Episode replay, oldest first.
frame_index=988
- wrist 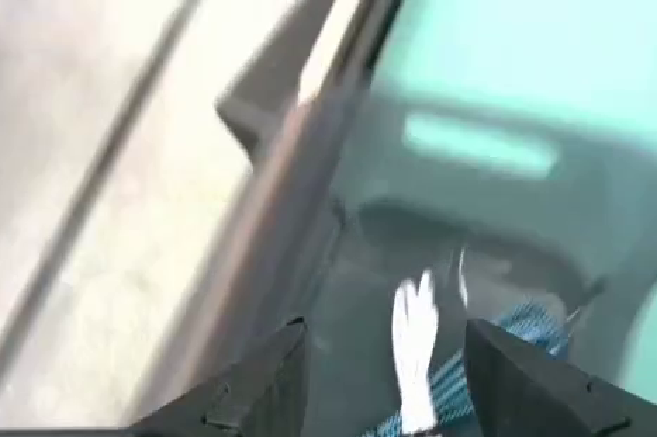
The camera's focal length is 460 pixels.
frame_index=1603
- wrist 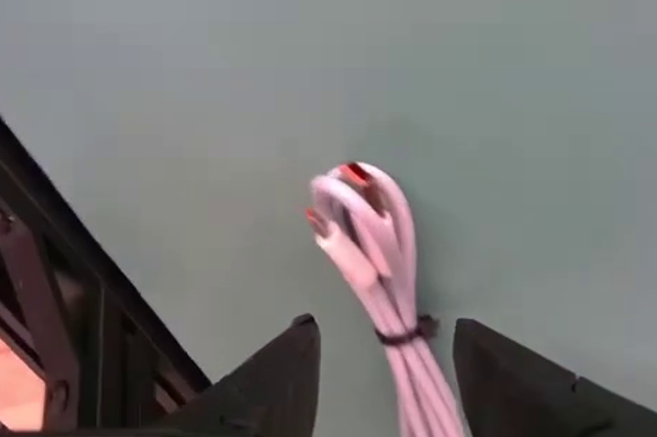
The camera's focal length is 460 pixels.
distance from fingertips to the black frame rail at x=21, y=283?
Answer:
0.110 meters
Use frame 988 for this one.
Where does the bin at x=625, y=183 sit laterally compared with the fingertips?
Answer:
0.119 meters to the right
